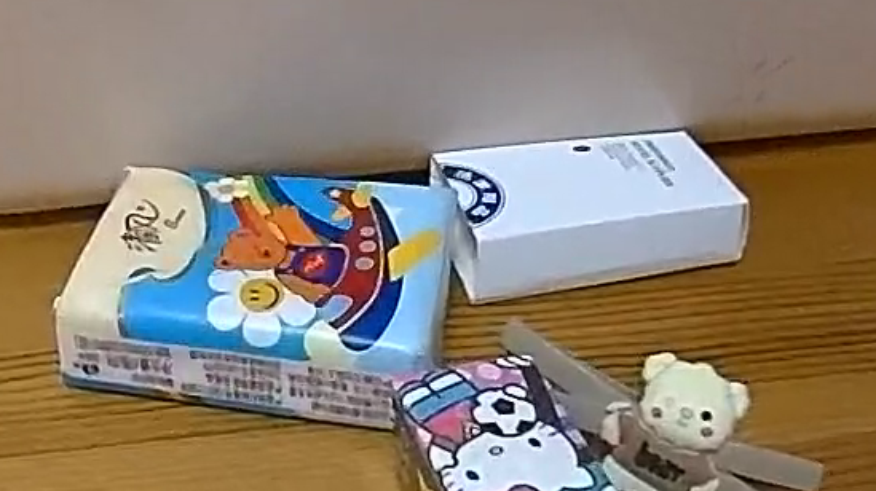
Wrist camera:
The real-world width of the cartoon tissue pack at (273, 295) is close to 6.3 centimetres.
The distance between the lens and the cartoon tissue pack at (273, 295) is 19.4 centimetres.
